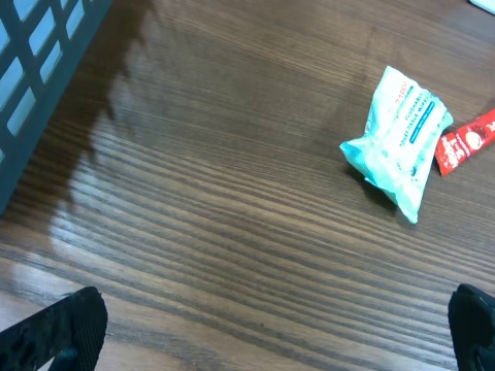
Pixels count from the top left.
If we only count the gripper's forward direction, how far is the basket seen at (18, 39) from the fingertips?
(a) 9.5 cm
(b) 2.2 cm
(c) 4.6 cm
a
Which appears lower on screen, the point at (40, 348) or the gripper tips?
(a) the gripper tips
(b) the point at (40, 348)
b
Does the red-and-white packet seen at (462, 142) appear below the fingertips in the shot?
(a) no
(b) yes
a
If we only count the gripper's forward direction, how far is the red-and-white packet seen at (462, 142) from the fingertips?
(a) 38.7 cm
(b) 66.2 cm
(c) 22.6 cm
c
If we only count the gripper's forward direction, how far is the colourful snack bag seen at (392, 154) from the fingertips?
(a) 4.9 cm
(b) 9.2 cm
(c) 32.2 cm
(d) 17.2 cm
d
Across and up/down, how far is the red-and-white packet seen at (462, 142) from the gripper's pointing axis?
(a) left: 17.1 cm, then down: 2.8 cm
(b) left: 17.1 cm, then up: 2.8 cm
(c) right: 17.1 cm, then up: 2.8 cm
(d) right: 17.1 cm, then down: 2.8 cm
d
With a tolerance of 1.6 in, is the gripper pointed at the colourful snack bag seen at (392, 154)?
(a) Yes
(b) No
b
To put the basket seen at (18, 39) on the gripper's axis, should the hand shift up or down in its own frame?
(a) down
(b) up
b
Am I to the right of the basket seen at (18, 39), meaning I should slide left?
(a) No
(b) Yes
b
